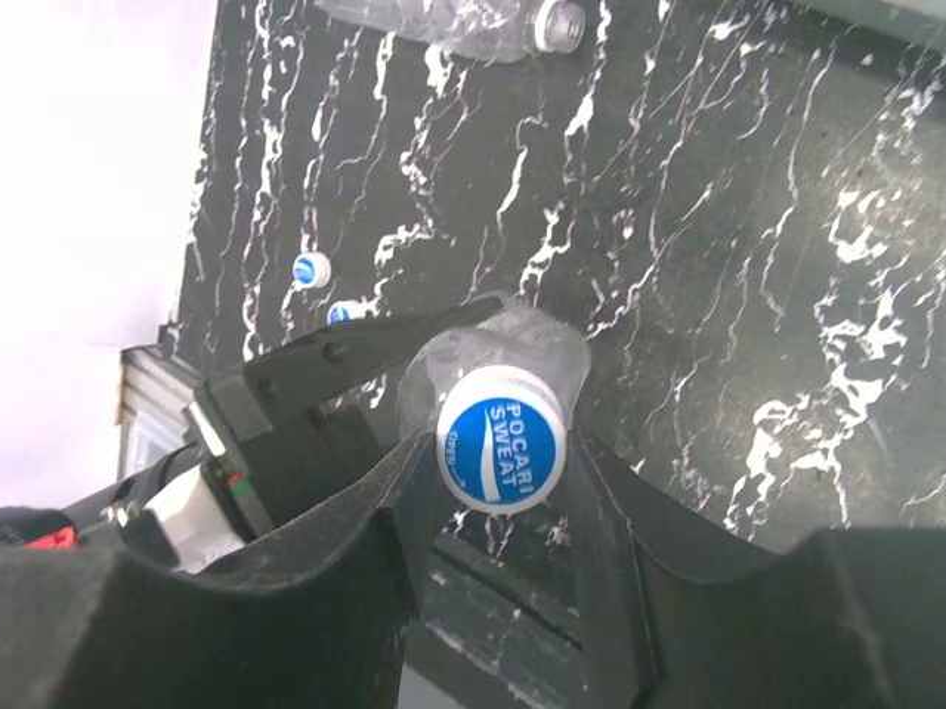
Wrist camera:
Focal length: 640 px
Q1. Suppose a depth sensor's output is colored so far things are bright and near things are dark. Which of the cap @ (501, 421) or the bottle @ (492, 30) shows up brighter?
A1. the bottle

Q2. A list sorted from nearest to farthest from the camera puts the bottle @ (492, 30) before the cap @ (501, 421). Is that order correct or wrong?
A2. wrong

